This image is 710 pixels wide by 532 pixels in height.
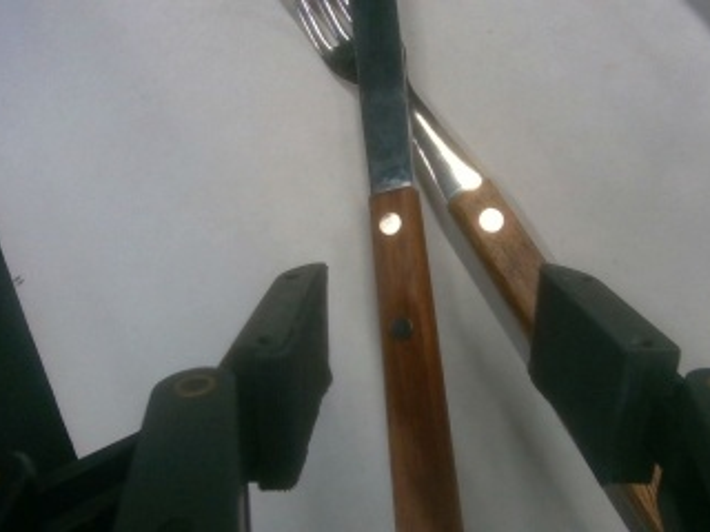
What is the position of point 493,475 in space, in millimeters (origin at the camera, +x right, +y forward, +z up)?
(36, 121, -54)

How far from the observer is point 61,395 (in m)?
0.14

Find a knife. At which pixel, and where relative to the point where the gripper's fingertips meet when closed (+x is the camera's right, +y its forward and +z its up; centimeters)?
(402, 333), offset (-0.4, 0.8, -1.0)

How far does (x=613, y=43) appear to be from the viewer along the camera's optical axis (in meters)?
0.14

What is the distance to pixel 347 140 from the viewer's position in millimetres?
146

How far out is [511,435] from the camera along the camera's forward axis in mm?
122

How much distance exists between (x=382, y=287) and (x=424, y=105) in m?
0.06

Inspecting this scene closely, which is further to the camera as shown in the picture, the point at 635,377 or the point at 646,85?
the point at 646,85

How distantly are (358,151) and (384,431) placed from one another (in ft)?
0.26

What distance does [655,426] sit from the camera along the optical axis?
0.07 m

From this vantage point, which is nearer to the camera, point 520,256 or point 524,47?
point 520,256

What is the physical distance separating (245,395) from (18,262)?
4.74 inches

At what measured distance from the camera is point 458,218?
0.413 ft

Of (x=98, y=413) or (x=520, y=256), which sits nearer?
(x=520, y=256)

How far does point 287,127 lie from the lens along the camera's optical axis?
149 mm

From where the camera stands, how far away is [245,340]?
75 millimetres

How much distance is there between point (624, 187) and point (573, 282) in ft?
0.21

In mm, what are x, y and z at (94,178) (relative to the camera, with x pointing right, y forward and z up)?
(-81, 155, 27)
